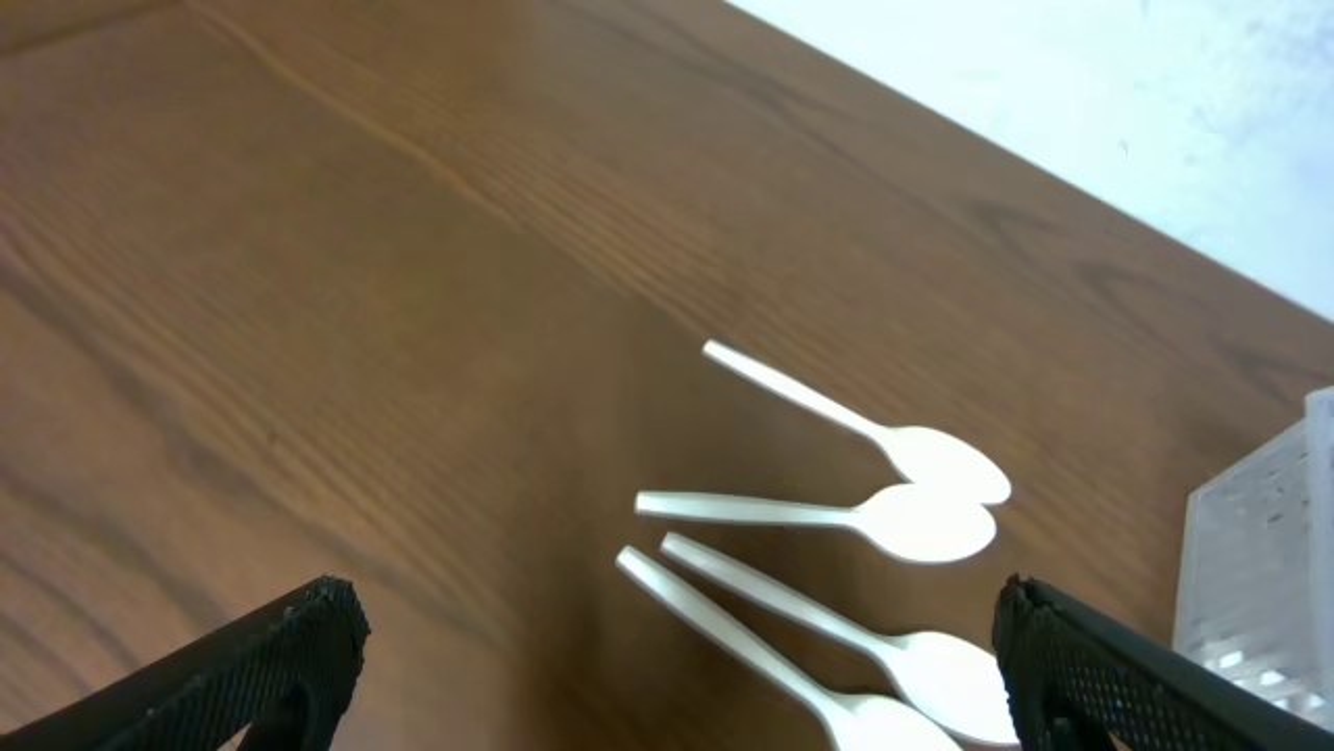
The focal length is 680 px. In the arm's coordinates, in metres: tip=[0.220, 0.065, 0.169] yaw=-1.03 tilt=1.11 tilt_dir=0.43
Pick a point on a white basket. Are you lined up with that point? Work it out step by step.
White basket: pixel (1257, 553)
Going straight down, the gripper lands: below the picture
Offset right in the picture ≈ 0.290 m
Offset up in the picture ≈ 0.084 m
Picture right, in the arm's axes = (cos(yaw), sin(yaw)) = (cos(-1.03), sin(-1.03)) = (0.515, -0.857)
Picture up, in the arm's axes = (-sin(yaw), cos(yaw)) = (0.857, 0.515)
Move = offset right * picture right + offset up * picture up = 0.290 * (0.515, -0.857) + 0.084 * (0.857, 0.515) = (0.221, -0.205) m
New position = tip + move = (0.220, 0.065) + (0.221, -0.205) = (0.441, -0.140) m
Distance to move = sqrt(0.221^2 + (-0.205)^2) = 0.301 m
Lined up (within 0.02 m)? 0.301 >= 0.02, so no
